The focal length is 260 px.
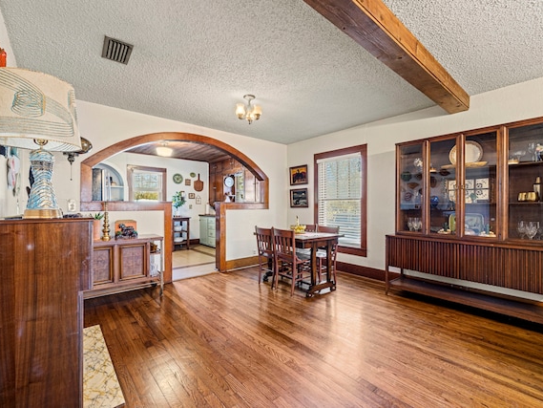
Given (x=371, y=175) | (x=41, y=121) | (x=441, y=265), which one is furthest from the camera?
(x=371, y=175)

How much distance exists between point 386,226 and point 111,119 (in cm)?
433

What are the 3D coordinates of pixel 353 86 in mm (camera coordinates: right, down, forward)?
(933, -1330, 2981)

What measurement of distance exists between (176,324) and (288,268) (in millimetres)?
2045

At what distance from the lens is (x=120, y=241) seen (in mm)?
3292

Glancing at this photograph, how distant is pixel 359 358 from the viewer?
6.84ft

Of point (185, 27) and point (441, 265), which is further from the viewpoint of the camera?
point (441, 265)

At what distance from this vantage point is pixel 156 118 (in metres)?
4.04

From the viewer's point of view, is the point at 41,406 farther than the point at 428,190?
No

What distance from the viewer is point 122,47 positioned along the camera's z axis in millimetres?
2255

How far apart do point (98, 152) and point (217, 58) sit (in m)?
2.25

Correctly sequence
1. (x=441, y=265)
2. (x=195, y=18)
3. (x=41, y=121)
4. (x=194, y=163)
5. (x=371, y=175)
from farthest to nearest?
(x=194, y=163)
(x=371, y=175)
(x=441, y=265)
(x=195, y=18)
(x=41, y=121)

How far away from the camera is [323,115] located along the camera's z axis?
397cm

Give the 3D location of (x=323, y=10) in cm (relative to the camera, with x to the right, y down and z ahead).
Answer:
(30, -110, 151)

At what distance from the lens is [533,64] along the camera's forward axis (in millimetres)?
2502

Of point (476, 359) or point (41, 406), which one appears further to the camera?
point (476, 359)

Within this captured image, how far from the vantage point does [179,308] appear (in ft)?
10.3

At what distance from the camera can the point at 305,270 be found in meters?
3.76

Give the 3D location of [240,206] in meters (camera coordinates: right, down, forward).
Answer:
(-0.60, 0.06, 5.20)

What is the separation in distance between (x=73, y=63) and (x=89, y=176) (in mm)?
1488

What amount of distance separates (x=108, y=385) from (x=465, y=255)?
11.7 ft

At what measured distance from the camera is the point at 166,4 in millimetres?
1767

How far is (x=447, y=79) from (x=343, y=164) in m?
2.30
